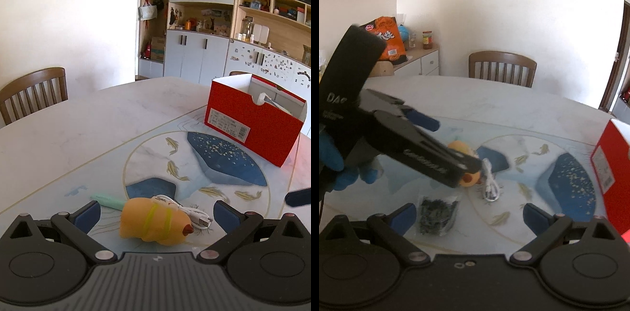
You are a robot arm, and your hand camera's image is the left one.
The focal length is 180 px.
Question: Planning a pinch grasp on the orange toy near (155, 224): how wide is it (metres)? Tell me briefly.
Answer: The orange toy near (155, 224) is roughly 0.045 m across.

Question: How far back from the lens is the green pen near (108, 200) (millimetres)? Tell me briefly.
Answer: The green pen near (108, 200) sits 229 mm from the camera.

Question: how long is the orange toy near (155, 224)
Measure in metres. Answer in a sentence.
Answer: In real life, the orange toy near (155, 224) is about 0.075 m long.

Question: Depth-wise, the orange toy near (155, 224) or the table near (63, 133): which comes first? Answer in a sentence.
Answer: In the comparison between the orange toy near (155, 224) and the table near (63, 133), the closer to the camera is the orange toy.

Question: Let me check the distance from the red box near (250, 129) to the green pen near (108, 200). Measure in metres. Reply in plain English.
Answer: Straight-line distance, the red box near (250, 129) to the green pen near (108, 200): 0.292 m.

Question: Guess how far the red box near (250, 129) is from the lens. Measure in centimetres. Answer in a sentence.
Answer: Seen from the camera, the red box near (250, 129) lies at a depth of 32.3 cm.

